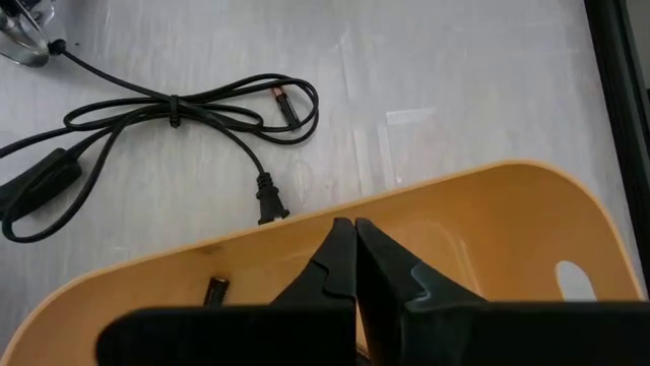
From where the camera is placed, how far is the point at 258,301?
25.1 cm

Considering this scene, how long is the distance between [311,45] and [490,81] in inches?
6.40

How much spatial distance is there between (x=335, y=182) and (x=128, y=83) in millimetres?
181

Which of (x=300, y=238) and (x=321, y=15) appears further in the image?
(x=321, y=15)

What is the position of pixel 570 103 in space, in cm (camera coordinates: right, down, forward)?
(22.4, -7.4, 29.8)

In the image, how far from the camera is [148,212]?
0.26 m

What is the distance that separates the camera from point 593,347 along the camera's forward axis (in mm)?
36

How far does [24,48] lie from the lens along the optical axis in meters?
0.24

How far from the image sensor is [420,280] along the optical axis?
6.6 centimetres

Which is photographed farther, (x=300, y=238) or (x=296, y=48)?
(x=296, y=48)

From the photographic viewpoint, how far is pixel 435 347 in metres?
0.05

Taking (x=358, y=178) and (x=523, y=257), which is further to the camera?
(x=358, y=178)

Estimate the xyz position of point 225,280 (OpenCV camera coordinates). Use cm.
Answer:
(-7.4, 7.2, 24.7)

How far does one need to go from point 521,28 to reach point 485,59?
49 millimetres

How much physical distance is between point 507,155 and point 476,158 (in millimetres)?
28

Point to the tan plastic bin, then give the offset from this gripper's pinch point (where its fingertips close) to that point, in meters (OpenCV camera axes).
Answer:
[488,234], offset (0.111, 0.019, 0.135)

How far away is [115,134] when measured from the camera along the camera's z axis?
24.8 cm

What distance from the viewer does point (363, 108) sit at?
0.28 metres
